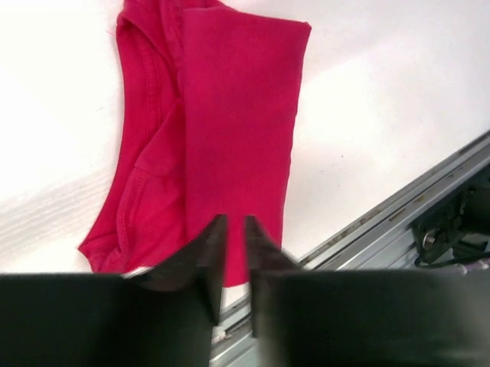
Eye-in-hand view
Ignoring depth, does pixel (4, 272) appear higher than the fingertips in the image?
No
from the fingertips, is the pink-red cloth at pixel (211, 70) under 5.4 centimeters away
No
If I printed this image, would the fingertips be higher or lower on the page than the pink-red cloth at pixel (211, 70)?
Lower
